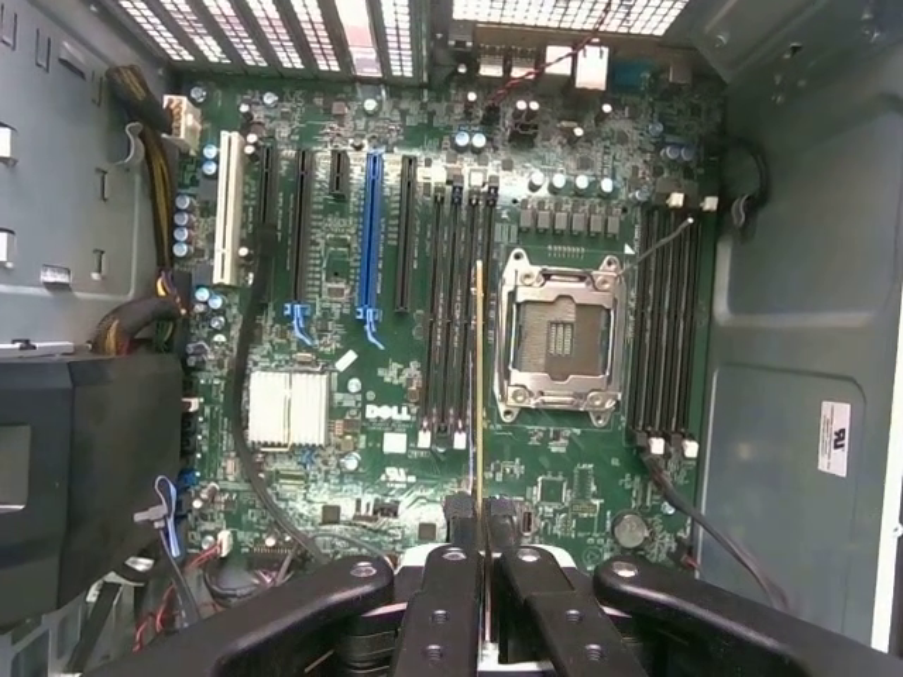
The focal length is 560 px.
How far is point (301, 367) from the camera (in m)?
0.330
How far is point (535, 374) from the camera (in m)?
0.329
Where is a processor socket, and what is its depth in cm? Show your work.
Location: (562, 316)
Opposite edges: (556, 408), (564, 269)
Size in pixels = √((564 - 556)² + (408 - 269)²) = 139 px
True size ≈ 8.3 cm
Distance from the camera = focal length · true size / size in pixels = 560 · 8.3 / 139 = 33.4 cm
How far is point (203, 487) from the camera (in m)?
0.330
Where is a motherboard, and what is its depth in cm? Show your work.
Location: (392, 189)
Opposite edges: (193, 295), (708, 320)
Size in pixels = √((708 - 193)² + (320 - 295)²) = 516 px
True size ≈ 30.5 cm
Distance from the camera = focal length · true size / size in pixels = 560 · 30.5 / 516 = 33.1 cm
